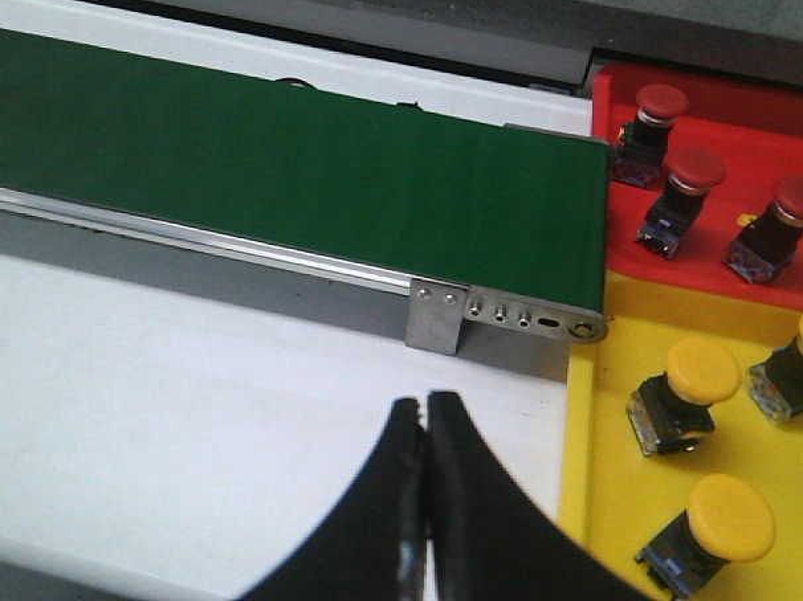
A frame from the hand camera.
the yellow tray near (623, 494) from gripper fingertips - 290 mm
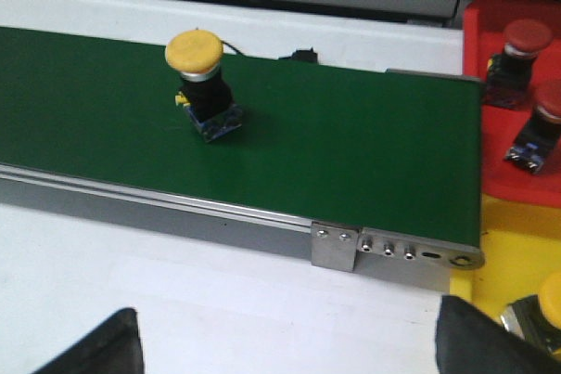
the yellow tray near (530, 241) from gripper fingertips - 315 mm
